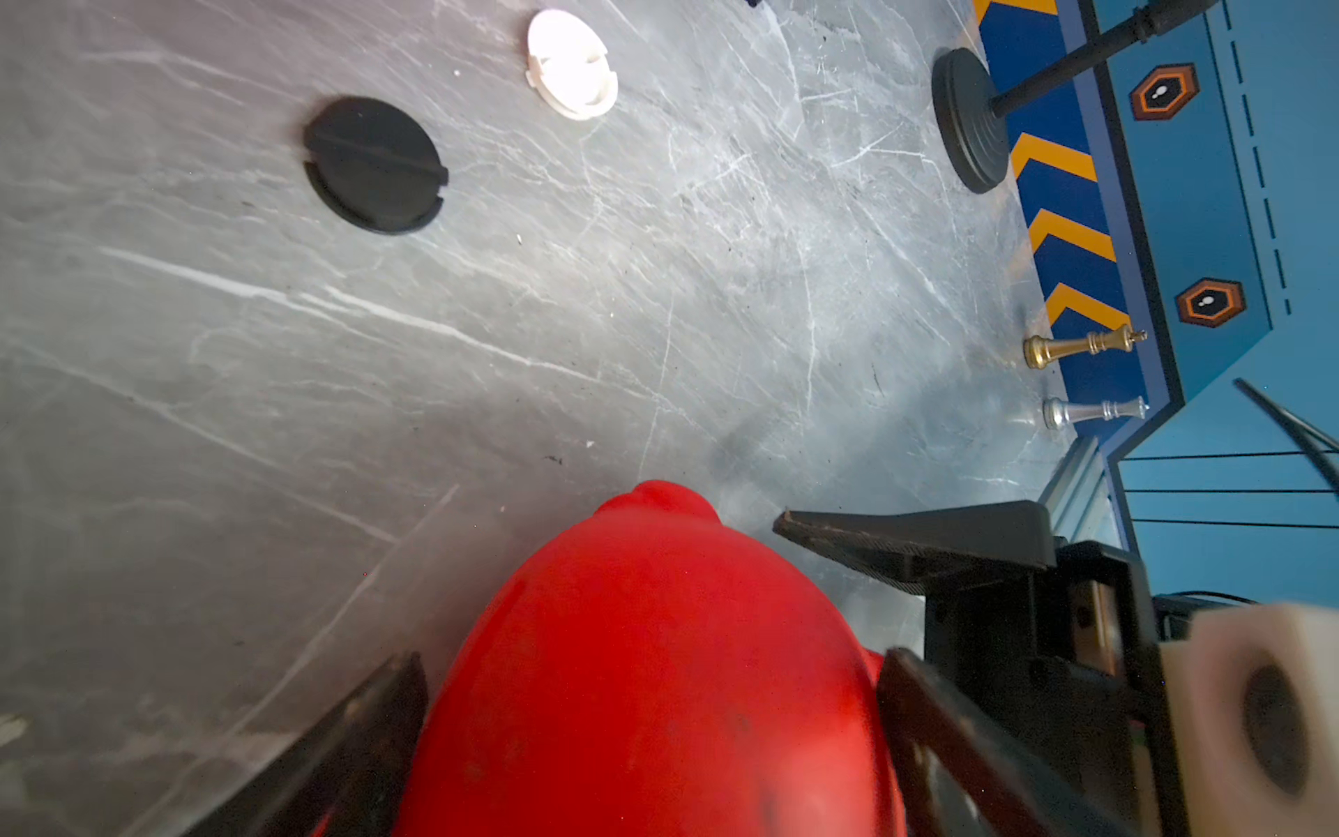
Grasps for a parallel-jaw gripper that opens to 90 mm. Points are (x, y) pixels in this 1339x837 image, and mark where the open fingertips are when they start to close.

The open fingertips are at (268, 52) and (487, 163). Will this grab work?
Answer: No

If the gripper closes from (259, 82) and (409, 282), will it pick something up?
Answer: No

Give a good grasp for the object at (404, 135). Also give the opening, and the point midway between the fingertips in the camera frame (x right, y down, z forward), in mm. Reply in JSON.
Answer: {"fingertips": [[250, 118], [480, 213]], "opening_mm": 57, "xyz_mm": [-80, -65, 135]}

